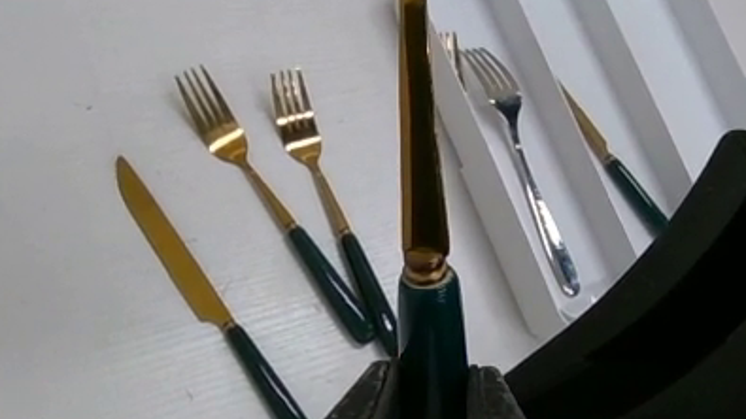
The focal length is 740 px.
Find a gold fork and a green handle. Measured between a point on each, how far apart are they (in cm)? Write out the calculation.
Gold fork: pixel (216, 123), depth ~ 43.9 cm
Green handle: pixel (346, 306), depth ~ 43.9 cm
Offset across the image ~ 13.4 cm
Depth offset = 43.9 - 43.9 = 0.0 cm
Total distance = sqrt(offset across the image**2 + depth offset**2) = sqrt(13.4**2 + 0.0**2) = 13.4 cm
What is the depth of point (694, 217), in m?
0.144
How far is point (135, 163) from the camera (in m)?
0.419
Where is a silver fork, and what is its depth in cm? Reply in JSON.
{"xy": [501, 89], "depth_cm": 52.0}
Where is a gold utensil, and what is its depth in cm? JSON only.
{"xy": [195, 287], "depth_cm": 41.3}
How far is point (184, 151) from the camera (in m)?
0.432
